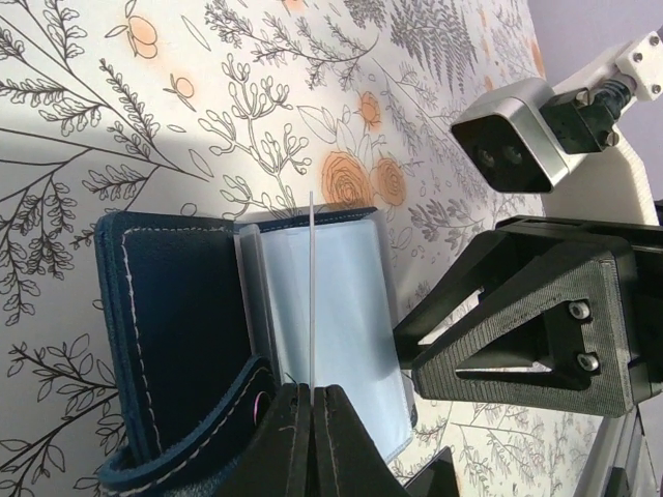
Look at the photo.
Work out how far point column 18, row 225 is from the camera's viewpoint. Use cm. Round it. I'd estimate 10 centimetres.
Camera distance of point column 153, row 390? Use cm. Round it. Its depth is about 11 centimetres.
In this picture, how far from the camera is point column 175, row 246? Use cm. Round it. Looks like 12 centimetres.
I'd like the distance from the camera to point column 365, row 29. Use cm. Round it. The camera is 25 centimetres from point column 365, row 29.
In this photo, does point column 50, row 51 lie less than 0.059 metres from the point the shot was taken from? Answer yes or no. No.
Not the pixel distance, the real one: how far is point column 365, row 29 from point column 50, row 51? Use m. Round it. They're about 0.18 metres apart.
